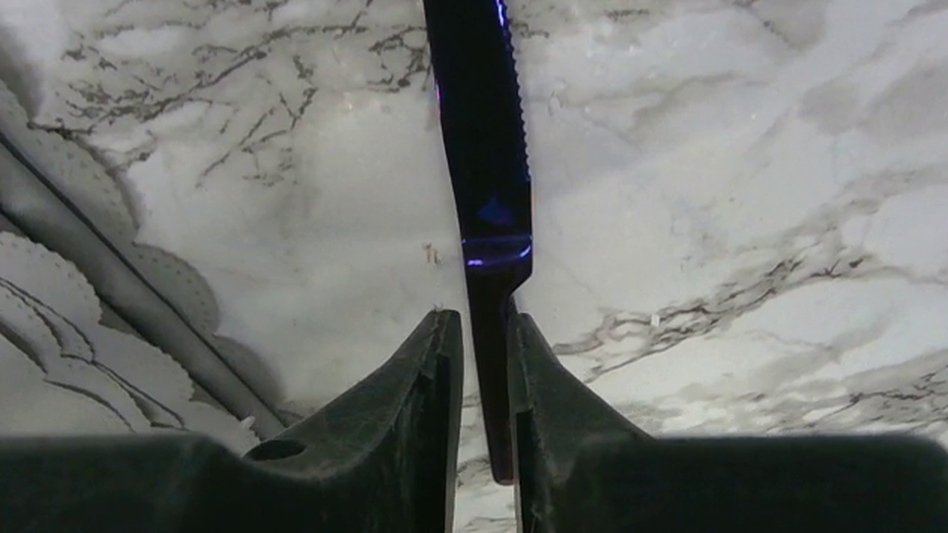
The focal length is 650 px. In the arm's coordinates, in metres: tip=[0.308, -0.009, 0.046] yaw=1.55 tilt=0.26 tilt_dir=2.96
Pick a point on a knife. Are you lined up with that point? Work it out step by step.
Knife: at (465, 14)
Going straight down, the gripper lands at: (482, 252)
Offset right in the image: about -0.002 m
Offset up in the image: about 0.062 m
Image right, in the arm's axes = (cos(yaw), sin(yaw)) = (cos(1.55), sin(1.55)) = (0.021, 1.000)
Image up, in the arm's axes = (-sin(yaw), cos(yaw)) = (-1.000, 0.021)
Move = offset right * image right + offset up * image up = -0.002 * (0.021, 1.000) + 0.062 * (-1.000, 0.021) = (-0.062, -0.001) m
Target = tip + move = (0.308, -0.009) + (-0.062, -0.001) = (0.246, -0.010) m
Length of the move = sqrt((-0.062)^2 + (-0.001)^2) = 0.062 m
Lined up (within 0.02 m)? 0.062 >= 0.02, so no
